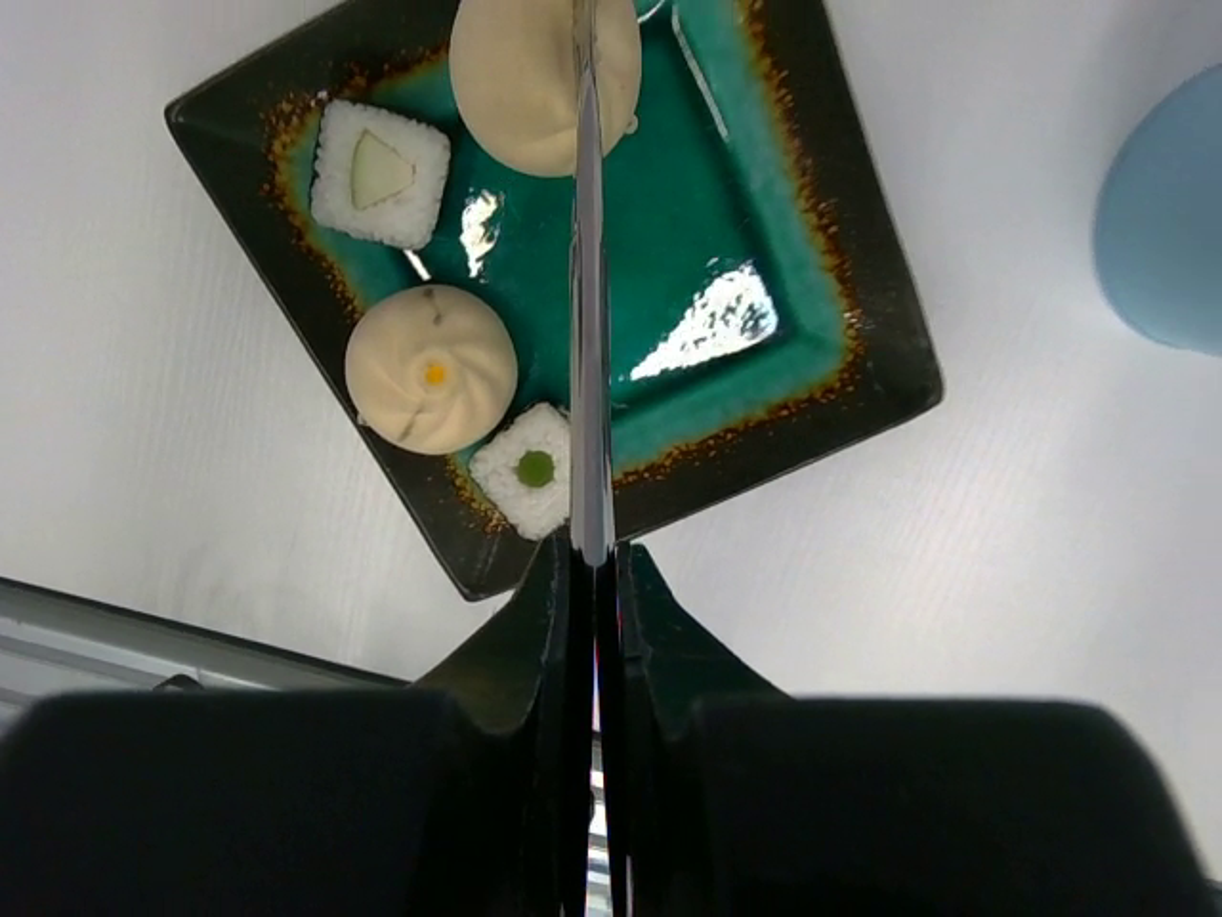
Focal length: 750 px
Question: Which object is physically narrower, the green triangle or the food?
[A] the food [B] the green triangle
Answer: [B] the green triangle

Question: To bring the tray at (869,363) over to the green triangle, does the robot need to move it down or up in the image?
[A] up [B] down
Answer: [A] up

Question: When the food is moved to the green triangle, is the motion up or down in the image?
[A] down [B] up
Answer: [B] up

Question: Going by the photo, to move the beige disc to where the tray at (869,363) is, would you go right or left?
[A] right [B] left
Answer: [A] right

